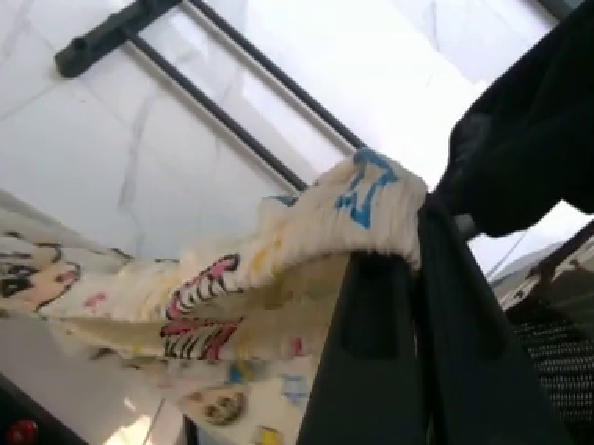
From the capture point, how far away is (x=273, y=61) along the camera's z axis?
99.6cm

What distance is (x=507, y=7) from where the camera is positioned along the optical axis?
111.4cm

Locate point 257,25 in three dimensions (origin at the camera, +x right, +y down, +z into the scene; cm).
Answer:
(-7.4, -38.9, 101.4)

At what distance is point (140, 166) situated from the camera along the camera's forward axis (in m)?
0.911

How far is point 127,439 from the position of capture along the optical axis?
0.583 metres

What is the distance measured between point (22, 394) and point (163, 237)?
34.9 centimetres

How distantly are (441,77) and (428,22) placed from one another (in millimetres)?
134

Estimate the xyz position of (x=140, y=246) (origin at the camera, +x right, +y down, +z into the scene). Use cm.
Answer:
(-25.5, 4.0, 88.0)

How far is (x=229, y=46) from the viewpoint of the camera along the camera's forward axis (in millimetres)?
994

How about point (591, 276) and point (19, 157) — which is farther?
point (19, 157)

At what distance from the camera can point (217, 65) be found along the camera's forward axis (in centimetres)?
97.9

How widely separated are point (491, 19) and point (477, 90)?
19.5 centimetres

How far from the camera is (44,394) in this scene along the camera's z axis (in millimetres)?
587

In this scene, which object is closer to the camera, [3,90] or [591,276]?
[591,276]

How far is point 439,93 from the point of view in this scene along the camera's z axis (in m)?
1.028

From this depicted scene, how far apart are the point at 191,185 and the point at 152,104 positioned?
6.65 inches

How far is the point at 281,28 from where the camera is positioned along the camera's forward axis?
1019 millimetres

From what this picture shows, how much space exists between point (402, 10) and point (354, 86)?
229 millimetres

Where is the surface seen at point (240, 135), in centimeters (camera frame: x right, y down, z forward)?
(-9.7, -15.7, 93.3)

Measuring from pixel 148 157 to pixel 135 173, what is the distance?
0.035 metres
